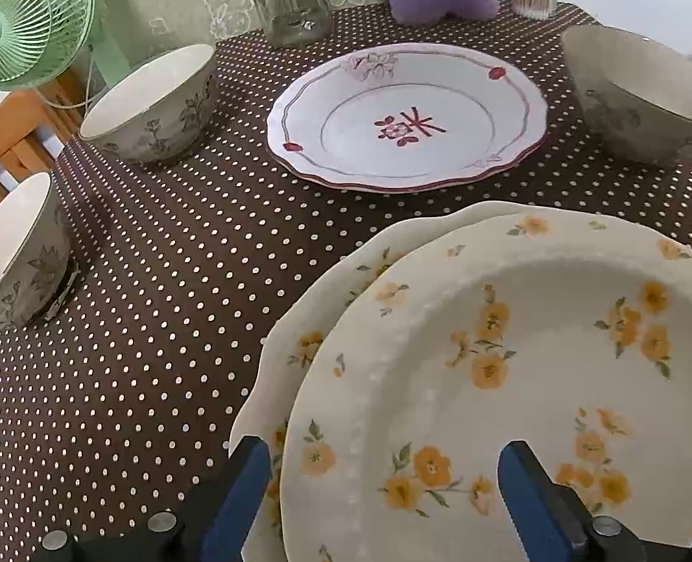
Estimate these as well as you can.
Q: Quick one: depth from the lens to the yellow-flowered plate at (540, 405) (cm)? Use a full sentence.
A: From the lens, the yellow-flowered plate at (540, 405) is about 13.3 cm away.
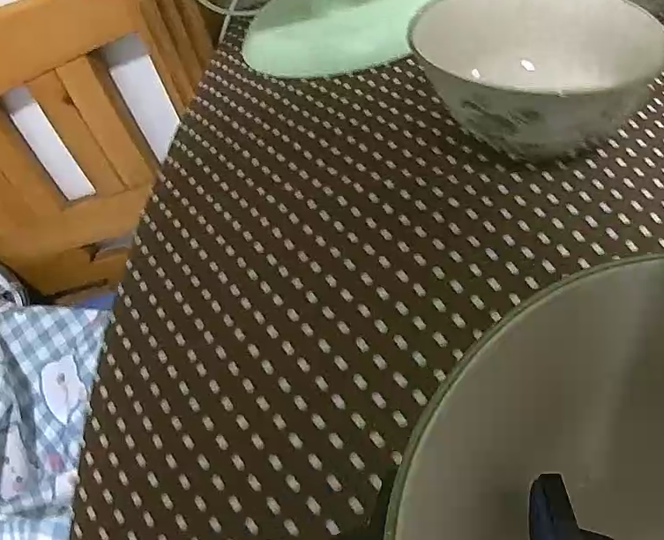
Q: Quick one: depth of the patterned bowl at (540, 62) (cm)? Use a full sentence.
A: From the lens, the patterned bowl at (540, 62) is about 26.7 cm away.
